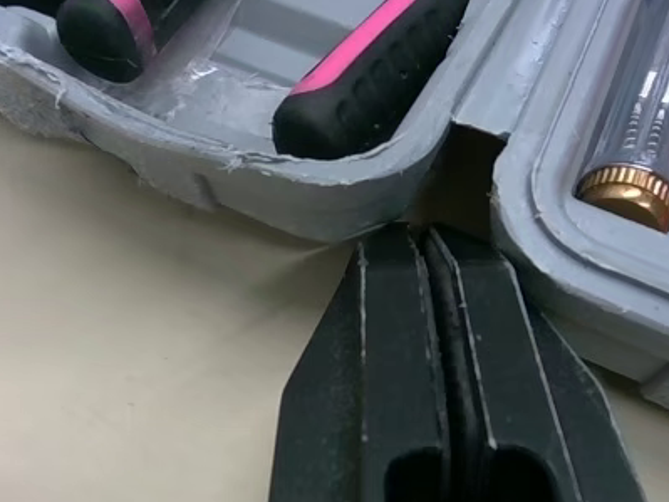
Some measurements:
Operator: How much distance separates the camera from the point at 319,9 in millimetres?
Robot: approx. 110 mm
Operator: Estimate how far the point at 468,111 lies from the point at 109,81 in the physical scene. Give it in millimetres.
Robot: approx. 55 mm
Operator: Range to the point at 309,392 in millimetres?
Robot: approx. 64 mm
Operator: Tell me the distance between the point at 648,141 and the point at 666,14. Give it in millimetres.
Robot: approx. 32 mm
